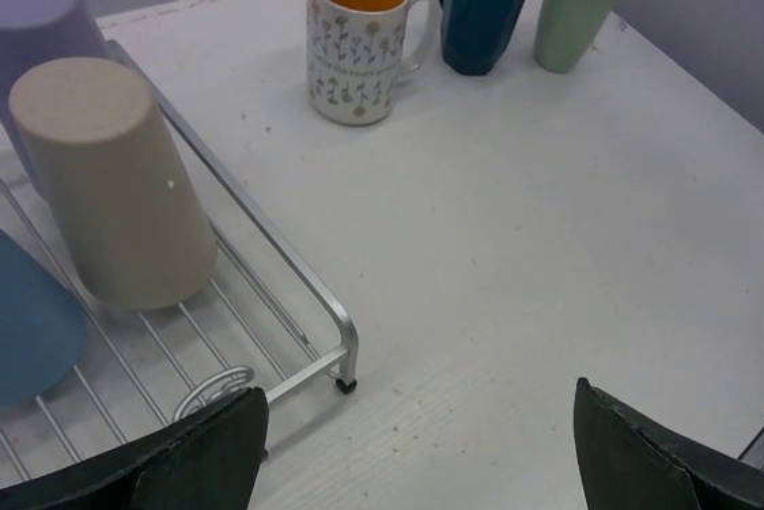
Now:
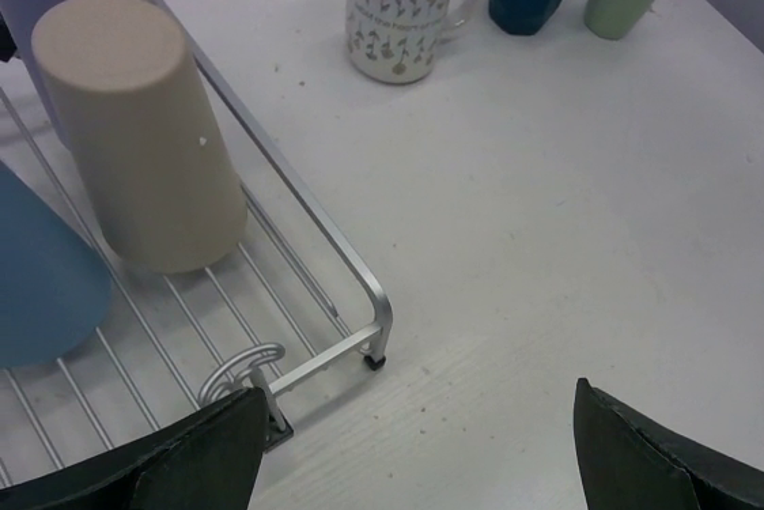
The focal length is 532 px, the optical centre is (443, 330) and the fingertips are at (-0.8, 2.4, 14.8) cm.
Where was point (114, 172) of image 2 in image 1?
[89, 216]
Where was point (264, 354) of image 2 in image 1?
[234, 377]
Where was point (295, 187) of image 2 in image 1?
[262, 223]
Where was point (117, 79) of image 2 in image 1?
[88, 131]
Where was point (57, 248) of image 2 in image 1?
[35, 289]
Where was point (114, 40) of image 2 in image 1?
[86, 97]
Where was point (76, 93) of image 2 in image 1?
[51, 145]
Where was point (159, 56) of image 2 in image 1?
[127, 109]
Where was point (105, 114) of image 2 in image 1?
[78, 164]
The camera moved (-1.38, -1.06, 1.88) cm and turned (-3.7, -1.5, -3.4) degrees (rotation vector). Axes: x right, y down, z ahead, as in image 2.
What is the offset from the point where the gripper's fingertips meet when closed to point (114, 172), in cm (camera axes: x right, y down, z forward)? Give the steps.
In image 1: (89, 216)
Lens distortion: small, but the parallax is too slight for a reliable depth
Estimated depth ~ 25.0 cm
Right of the camera ~ -15.7 cm
Down from the camera ~ -7.6 cm
From the fingertips = (right, down, depth) - fingertips = (-15.7, -7.6, 25.0) - (-0.8, 2.4, 14.8) = (-14.9, -10.0, 10.2) cm
Between the fingers? no
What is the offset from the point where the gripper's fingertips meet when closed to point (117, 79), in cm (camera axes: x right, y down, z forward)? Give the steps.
In image 1: (88, 131)
Lens distortion: small
Without the rotation = (88, 131) rotated by (3.7, 1.5, 3.4) degrees = (112, 74)
Shift in x = 112 - 117 = -5 px, too small to triangulate
Estimated depth ~ 21.7 cm
Right of the camera ~ -13.5 cm
Down from the camera ~ -10.4 cm
From the fingertips = (right, down, depth) - fingertips = (-13.5, -10.4, 21.7) - (-0.8, 2.4, 14.8) = (-12.7, -12.8, 6.9) cm
Between the fingers? no
